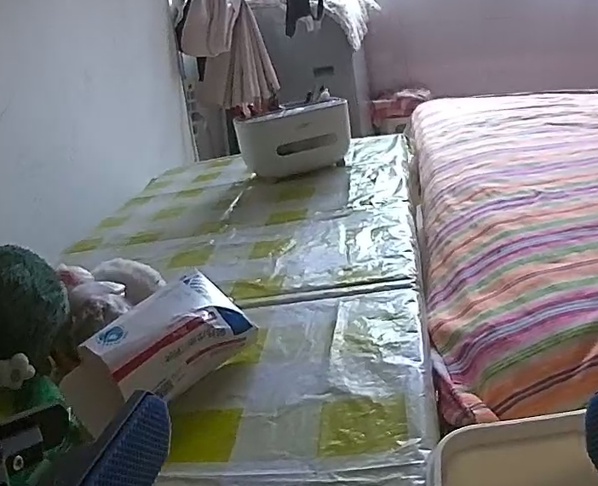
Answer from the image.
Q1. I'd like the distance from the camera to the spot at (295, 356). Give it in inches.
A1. 16.3 inches

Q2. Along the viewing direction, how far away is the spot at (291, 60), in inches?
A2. 83.5 inches

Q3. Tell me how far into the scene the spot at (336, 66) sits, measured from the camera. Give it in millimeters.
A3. 2167 millimeters

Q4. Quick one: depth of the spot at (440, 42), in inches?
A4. 101.0 inches

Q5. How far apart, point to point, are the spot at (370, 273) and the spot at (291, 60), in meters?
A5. 1.785 meters

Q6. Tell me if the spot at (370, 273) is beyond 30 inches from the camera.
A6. No

